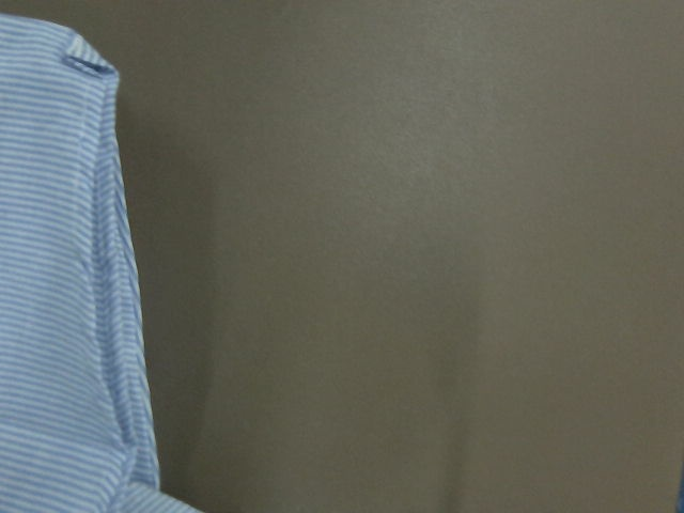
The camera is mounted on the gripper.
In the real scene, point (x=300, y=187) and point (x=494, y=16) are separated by 4.8 inches, point to point.
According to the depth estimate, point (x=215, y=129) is 8.0 inches from the camera.
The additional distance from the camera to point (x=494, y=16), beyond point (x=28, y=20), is 1.8 inches.
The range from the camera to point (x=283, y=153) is 8.2 inches.
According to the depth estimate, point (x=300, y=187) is 8.1 inches from the camera.
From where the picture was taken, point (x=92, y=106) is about 7.2 inches away.
